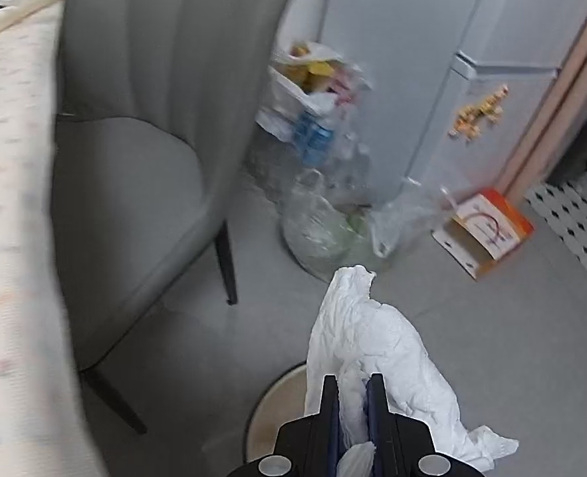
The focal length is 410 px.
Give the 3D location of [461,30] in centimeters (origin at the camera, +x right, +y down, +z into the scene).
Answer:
(33.2, -45.0, 73.0)

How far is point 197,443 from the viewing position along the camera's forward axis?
76.3 centimetres

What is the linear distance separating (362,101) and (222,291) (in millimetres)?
624

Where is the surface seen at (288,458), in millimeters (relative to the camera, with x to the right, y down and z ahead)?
(-2, 45, 76)

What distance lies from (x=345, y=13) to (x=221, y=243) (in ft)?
2.35

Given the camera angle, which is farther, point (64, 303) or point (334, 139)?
point (334, 139)

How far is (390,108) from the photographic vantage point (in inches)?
39.37

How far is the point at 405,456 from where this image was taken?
0.08 m

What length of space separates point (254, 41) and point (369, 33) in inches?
25.50

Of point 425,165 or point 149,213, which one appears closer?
point 149,213

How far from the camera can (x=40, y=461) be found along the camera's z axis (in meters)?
0.10

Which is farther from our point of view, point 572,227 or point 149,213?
point 572,227

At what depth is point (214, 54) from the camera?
0.53m

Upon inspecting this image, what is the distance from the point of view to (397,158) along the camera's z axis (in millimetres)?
1037

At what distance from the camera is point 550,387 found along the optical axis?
911 mm

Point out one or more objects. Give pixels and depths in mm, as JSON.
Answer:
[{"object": "crumpled white tissue", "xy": [383, 351], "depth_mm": 125}, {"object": "grey chair", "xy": [164, 78], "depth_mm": 646}]

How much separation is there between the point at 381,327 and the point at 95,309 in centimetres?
43.9

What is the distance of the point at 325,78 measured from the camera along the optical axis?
3.464ft
